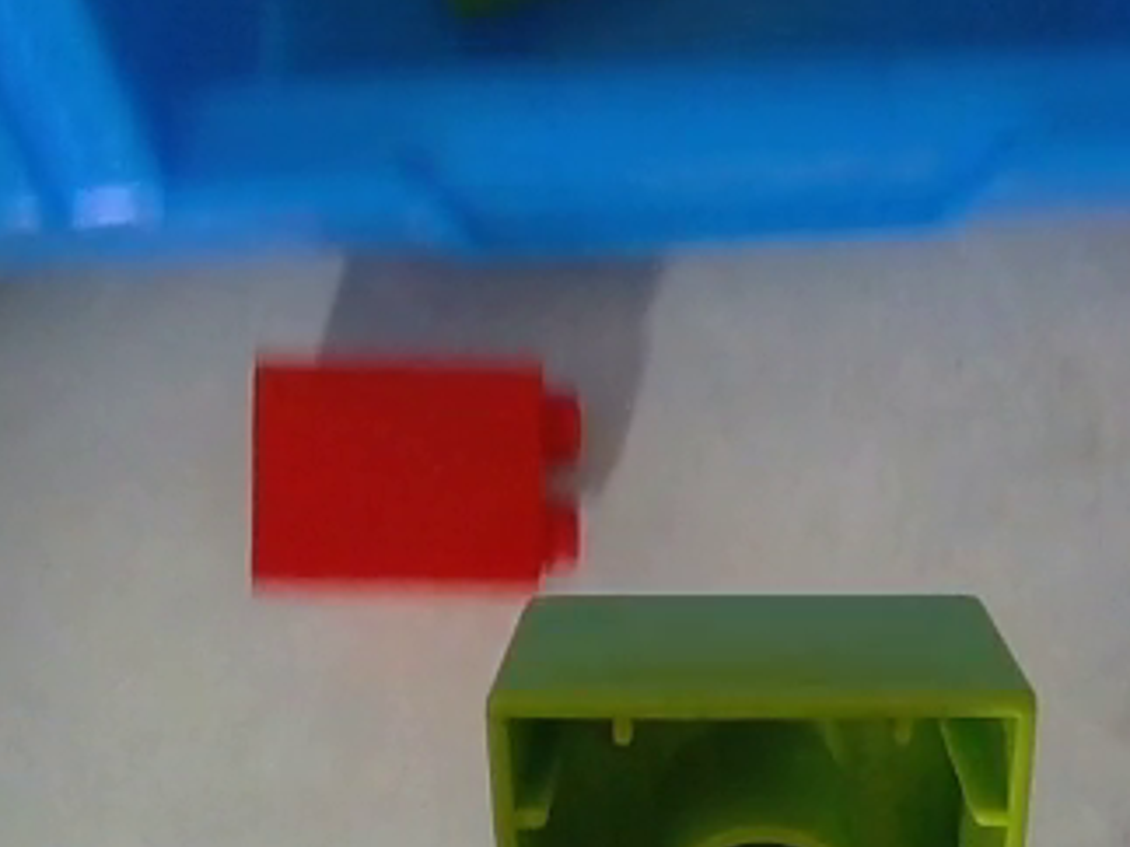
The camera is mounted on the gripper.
Prompt: Depth of the red lego seen at column 407, row 470 from the viewer (metres)?
Response: 0.184

Prompt: Determine the physical width of the red lego seen at column 407, row 470. (in metres)
Response: 0.040

